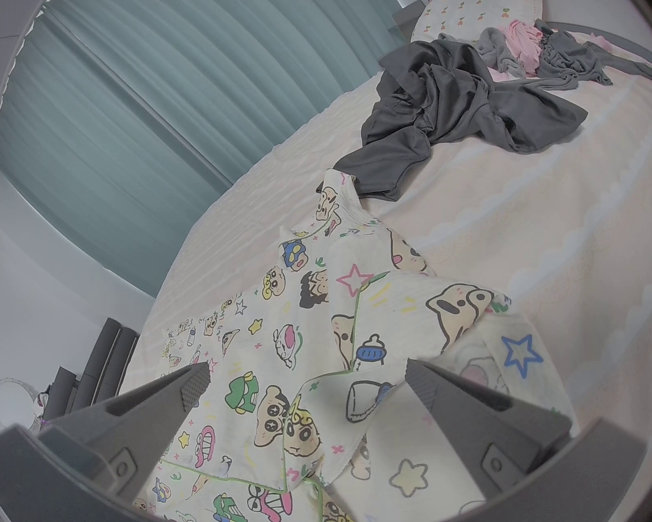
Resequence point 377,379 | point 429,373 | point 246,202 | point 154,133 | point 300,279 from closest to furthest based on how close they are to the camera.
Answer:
point 429,373 < point 377,379 < point 300,279 < point 246,202 < point 154,133

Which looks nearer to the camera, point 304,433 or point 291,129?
point 304,433

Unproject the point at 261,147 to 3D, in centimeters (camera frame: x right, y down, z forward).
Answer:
(-40.3, -72.8, 120.3)

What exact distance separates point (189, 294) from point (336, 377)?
0.510 metres

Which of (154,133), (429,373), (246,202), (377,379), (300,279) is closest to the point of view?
(429,373)

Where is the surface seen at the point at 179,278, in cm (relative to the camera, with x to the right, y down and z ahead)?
(-52.2, 6.3, 64.5)

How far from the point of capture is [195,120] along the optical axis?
3.267ft

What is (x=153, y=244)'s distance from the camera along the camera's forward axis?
150.5 cm

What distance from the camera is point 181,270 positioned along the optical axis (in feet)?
2.285

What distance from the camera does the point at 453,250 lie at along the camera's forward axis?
0.160 m

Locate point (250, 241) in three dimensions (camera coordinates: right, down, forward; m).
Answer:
(-0.158, -0.041, 0.423)

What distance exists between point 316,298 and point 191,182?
1517 millimetres

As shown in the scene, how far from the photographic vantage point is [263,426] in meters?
0.142

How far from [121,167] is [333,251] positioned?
71.41 inches

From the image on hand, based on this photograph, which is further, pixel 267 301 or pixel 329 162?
pixel 329 162

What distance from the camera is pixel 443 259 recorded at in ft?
0.526

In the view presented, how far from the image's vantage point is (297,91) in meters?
1.032

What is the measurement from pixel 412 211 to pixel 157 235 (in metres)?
1.981

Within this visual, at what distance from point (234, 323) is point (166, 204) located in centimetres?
158.1

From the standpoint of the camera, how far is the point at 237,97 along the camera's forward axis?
3.211ft

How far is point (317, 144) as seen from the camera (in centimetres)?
56.1

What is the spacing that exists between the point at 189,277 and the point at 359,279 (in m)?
0.603

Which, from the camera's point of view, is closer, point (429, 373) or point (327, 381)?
point (429, 373)
